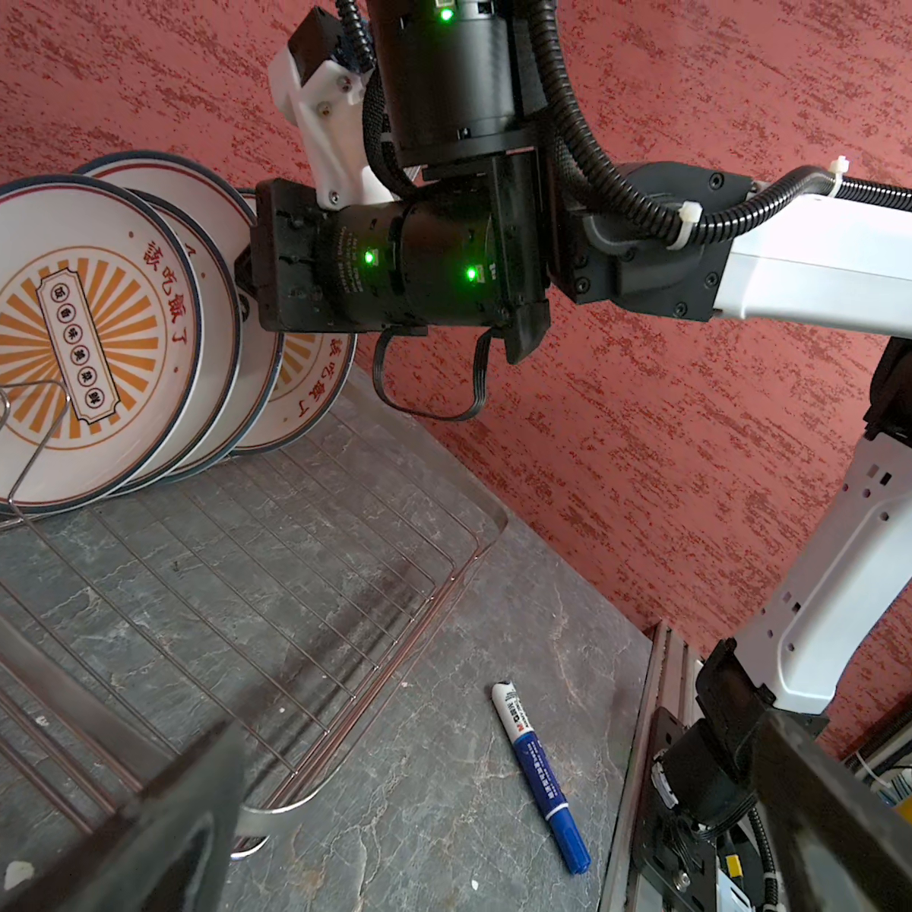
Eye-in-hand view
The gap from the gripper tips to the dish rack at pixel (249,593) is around 32.2 cm.
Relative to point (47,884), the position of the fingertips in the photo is higher.
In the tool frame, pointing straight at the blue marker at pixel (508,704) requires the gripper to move down.
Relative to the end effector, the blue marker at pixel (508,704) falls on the right.
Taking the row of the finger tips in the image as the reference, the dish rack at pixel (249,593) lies above it.
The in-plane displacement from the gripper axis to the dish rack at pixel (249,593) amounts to 17.2 cm to the left and 15.7 cm down.
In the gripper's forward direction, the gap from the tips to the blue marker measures 22.2 cm.
